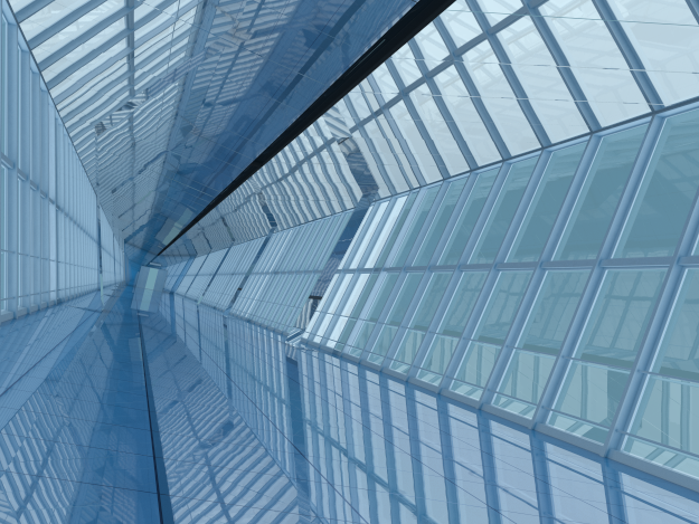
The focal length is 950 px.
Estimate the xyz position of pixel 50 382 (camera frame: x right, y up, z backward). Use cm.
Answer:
(-238, -90, -825)

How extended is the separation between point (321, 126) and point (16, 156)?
4909 millimetres

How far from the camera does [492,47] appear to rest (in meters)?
9.33

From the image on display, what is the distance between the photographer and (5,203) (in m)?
25.3

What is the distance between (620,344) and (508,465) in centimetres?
2834

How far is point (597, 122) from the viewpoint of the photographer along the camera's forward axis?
14260 millimetres

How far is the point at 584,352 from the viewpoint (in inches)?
1361

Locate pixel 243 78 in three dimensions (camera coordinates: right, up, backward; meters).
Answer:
(-1.49, 2.51, -13.06)

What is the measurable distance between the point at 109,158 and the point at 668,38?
77.5ft

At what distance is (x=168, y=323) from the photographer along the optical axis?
973 inches

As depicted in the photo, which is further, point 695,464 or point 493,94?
point 695,464

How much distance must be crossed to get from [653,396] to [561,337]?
4912 millimetres

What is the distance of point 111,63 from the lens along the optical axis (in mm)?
15558

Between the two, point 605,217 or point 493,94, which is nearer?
point 493,94

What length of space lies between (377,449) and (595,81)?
17.8 ft

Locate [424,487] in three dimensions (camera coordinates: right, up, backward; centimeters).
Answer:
(48, -135, -650)

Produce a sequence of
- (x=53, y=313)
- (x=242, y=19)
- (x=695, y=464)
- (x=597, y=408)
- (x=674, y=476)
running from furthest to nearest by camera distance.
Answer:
(x=695, y=464) → (x=597, y=408) → (x=53, y=313) → (x=242, y=19) → (x=674, y=476)

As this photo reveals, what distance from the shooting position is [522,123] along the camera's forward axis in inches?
565

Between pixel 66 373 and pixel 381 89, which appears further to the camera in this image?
pixel 381 89

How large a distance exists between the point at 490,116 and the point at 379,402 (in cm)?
425

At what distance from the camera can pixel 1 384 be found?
297 inches

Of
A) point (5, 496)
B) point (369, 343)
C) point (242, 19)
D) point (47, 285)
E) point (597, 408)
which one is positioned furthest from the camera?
point (597, 408)

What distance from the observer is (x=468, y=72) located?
10.6 meters
